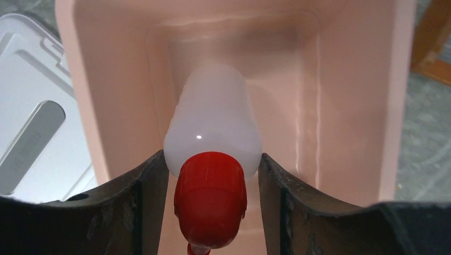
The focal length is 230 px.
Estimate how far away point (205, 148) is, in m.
0.116
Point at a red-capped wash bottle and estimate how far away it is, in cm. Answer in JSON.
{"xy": [211, 146], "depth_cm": 11.6}
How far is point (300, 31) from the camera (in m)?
0.251
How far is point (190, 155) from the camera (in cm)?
11.7
